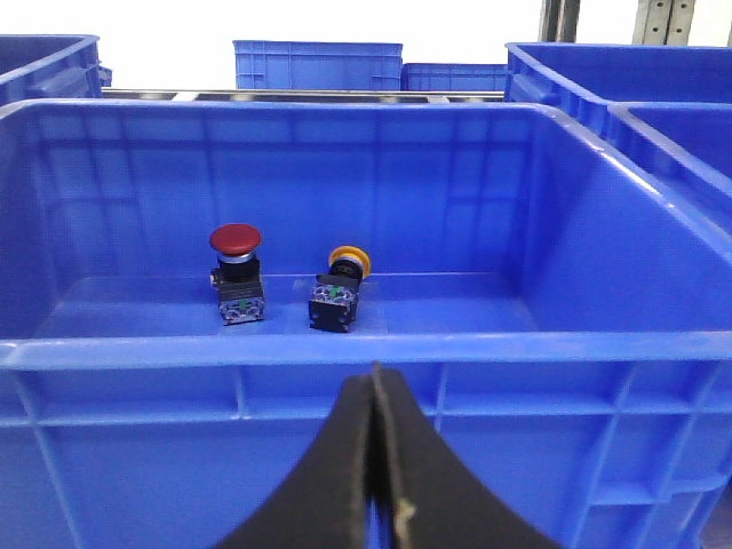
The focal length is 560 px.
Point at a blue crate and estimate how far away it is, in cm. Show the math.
Pixel: (268, 65)
Edges: (235, 64), (400, 66)
Apparent span = sqrt((400 - 235)^2 + (66 - 64)^2) = 165 px
Actual span: about 30.8 cm
Depth = focal length * actual span / apparent span = 560 * 30.8 / 165 = 104.5 cm
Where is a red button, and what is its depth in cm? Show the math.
Pixel: (235, 239)
Edges: (209, 239), (261, 239)
Apparent span = 261 - 209 = 52 px
Actual span: about 3.7 cm
Depth = focal length * actual span / apparent span = 560 * 3.7 / 52 = 39.8 cm
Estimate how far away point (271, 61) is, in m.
1.052
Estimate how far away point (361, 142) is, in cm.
44.0
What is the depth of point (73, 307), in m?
0.447
